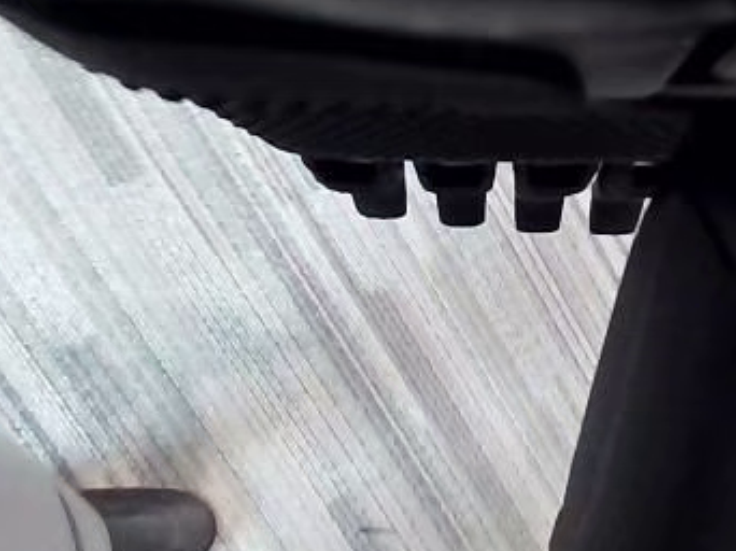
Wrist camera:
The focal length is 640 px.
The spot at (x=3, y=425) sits 0.565 meters from the camera.
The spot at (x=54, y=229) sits 0.596 meters from the camera.
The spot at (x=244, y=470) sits 0.597 meters from the camera.
